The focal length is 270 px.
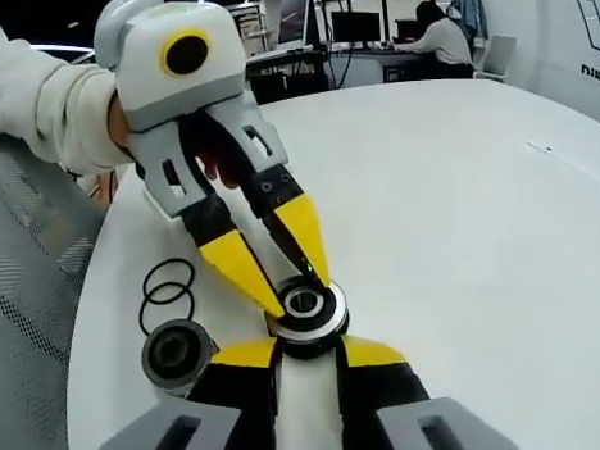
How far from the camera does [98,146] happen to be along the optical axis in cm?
16.0

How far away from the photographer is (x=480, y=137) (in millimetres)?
306

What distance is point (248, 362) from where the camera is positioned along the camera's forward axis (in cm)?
8.1

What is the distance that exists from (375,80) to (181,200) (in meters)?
2.158

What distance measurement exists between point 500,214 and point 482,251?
0.178 feet

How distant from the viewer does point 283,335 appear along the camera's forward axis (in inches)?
4.63

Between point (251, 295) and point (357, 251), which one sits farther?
point (357, 251)

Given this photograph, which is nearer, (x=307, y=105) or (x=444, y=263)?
(x=444, y=263)

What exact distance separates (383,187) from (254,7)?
236.03 inches

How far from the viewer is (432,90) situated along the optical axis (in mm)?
554

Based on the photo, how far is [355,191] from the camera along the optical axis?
23.4 cm

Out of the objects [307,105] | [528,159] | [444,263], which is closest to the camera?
[444,263]

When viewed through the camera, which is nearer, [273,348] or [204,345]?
[273,348]

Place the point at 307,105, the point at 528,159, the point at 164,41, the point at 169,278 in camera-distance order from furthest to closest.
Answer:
the point at 307,105, the point at 528,159, the point at 169,278, the point at 164,41

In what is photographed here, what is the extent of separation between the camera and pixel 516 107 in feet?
1.451

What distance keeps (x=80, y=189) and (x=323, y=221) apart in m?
0.295

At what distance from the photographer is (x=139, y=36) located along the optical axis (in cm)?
8.6

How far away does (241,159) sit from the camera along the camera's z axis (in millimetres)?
143

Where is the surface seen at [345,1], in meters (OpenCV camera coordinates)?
(0.821, -3.964, 3.580)

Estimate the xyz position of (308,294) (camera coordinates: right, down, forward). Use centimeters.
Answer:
(0.4, 3.4, 13.2)

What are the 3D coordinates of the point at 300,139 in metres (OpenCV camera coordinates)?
(0.001, -0.116, 0.355)

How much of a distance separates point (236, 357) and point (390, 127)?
362mm

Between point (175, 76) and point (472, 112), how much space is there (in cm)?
50.7
